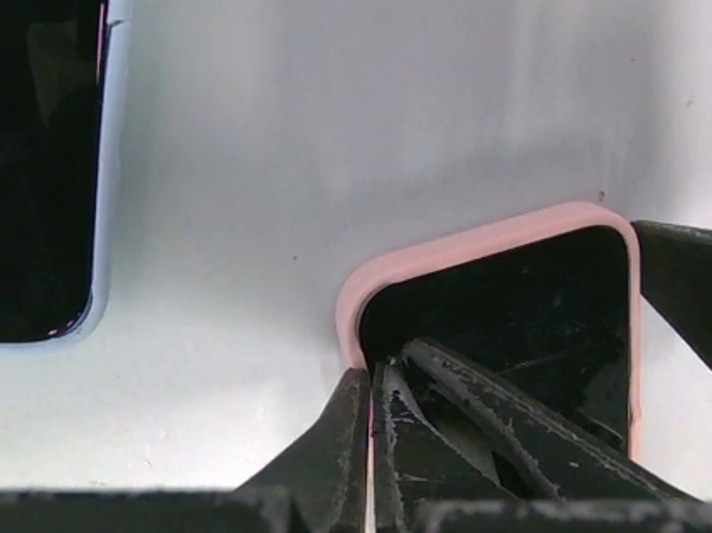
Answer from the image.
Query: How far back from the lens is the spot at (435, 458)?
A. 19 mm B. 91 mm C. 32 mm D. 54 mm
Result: B
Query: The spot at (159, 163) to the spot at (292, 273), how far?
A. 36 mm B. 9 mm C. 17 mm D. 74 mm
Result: A
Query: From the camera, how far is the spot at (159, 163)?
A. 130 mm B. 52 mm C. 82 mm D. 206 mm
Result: A
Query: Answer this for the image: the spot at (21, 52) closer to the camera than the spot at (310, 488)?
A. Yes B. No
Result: B
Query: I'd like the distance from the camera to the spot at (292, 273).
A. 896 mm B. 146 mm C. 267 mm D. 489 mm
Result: B
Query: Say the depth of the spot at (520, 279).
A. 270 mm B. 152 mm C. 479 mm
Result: B
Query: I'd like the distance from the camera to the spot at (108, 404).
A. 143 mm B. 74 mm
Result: A
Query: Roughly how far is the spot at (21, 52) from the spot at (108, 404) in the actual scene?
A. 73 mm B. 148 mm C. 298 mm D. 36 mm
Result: A
